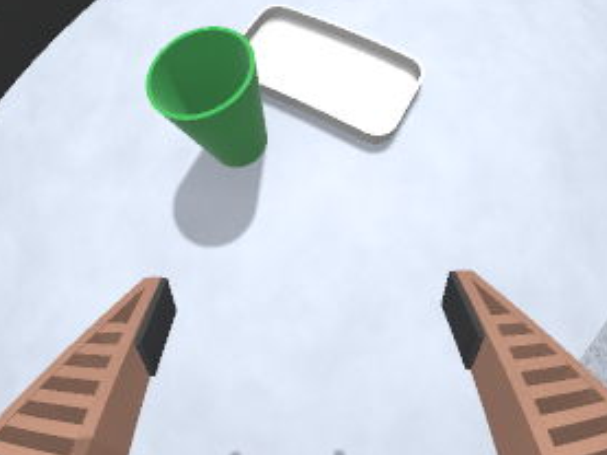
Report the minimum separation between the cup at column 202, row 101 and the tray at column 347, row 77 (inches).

Around 0.9 in

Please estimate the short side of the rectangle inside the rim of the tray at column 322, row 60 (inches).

Around 3.3 in

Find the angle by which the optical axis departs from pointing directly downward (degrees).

Around 13°

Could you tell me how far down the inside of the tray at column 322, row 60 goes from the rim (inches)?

Around 0.6 in

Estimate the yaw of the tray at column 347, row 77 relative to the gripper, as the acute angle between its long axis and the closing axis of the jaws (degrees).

Around 32°

